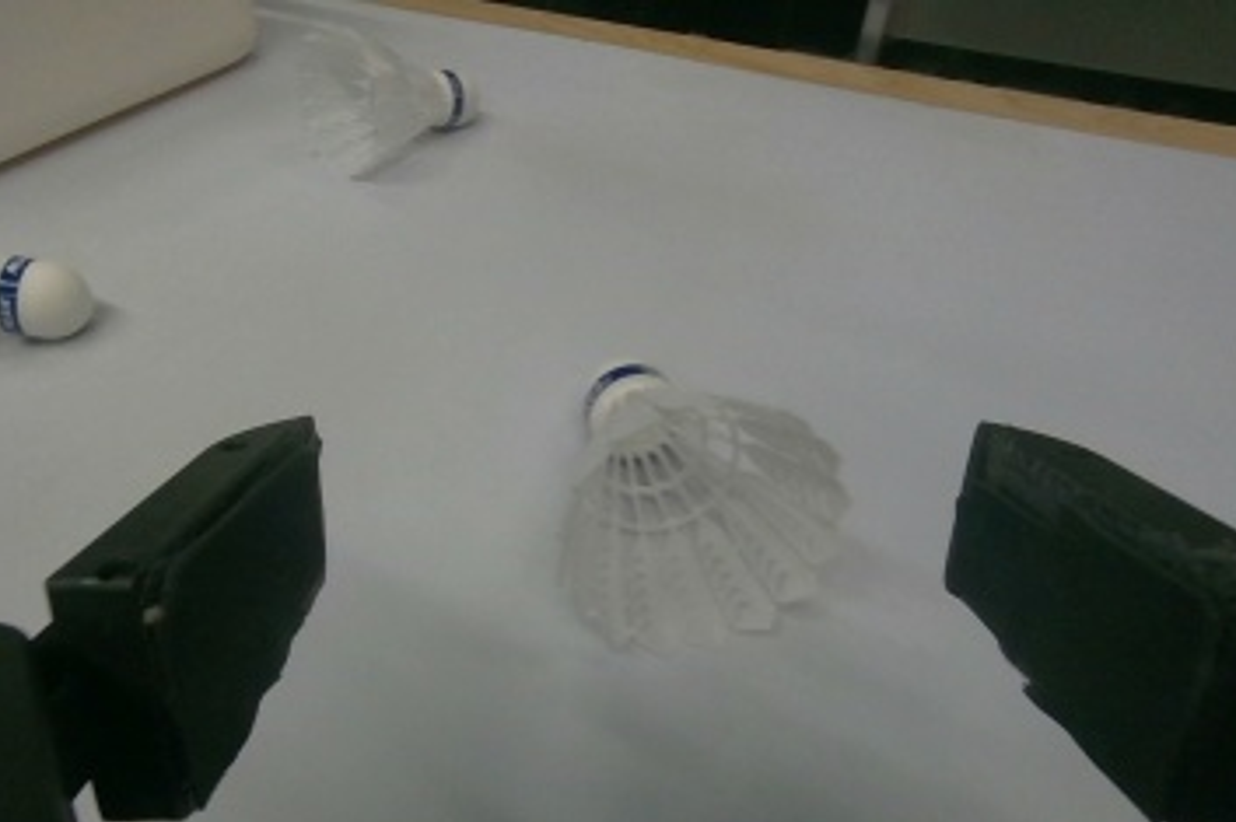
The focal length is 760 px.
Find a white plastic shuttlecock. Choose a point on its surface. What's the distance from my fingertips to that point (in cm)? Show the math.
Where the fingertips would meet: at (619, 463), depth ≈ 11.2 cm
White plastic shuttlecock: at (712, 498), depth ≈ 19.5 cm
Ahead = object depth - fingertip depth = 19.5 - 11.2 = 8.3 cm
Right of the fingertips ≈ 3.1 cm
Down from the fingertips ≈ 1.4 cm
Straight-line distance = √(ahead² + right² + down²) = √(8.3² + 3.1² + 1.4²) = 9.0 cm
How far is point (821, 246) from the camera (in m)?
0.299
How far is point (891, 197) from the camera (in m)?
0.326
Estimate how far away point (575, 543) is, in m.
0.197
